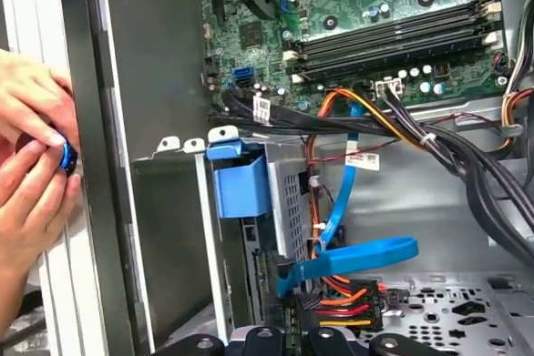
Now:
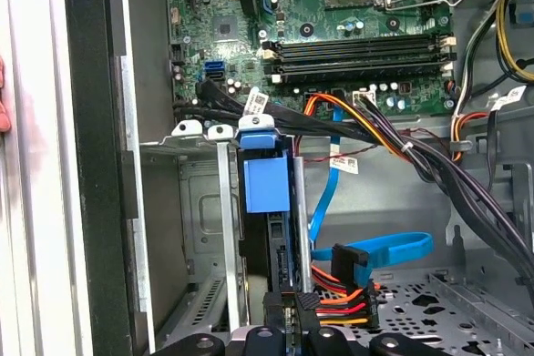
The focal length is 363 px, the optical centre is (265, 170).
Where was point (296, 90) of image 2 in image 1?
[320, 87]
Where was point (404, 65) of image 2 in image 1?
[434, 44]
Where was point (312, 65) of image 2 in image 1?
[335, 58]
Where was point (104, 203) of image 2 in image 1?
[104, 211]
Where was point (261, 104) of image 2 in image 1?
[265, 108]
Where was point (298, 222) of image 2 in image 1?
[274, 226]
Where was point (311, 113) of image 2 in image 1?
[326, 110]
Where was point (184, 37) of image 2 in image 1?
[216, 49]
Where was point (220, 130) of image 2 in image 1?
[194, 144]
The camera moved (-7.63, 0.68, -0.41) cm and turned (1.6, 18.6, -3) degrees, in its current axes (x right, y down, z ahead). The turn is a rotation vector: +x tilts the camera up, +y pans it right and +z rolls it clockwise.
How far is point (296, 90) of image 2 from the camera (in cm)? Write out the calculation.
Match in image 1: (320, 87)
Lens distortion: small
With the camera's turn undone = (320, 87) rotated by (-1.6, -18.6, 3) degrees = (205, 97)
Parallax in x = 205 - 296 = -91 px
Pixels from centre = 205 - 265 = -60 px
Depth = (focal length × move right - pixels from centre × move ahead) / parallax = (363 × (-7.63) - (-60) × (-0.41)) / (-91) = (-2769.69 - 24.6) / (-91) = -2794.29 / (-91) = 30.7 cm
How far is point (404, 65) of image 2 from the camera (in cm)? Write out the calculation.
Match in image 1: (434, 44)
Lens distortion: small
With the camera's turn undone = (434, 44) rotated by (-1.6, -18.6, 3) degrees = (310, 71)
Parallax in x = 310 - 404 = -94 px
Pixels from centre = 310 - 265 = 45 px
Depth = (focal length × move right - pixels from centre × move ahead) / parallax = (363 × (-7.63) - 45 × (-0.41)) / (-94) = (-2769.69 - (-18.45)) / (-94) = -2751.24 / (-94) = 29.3 cm
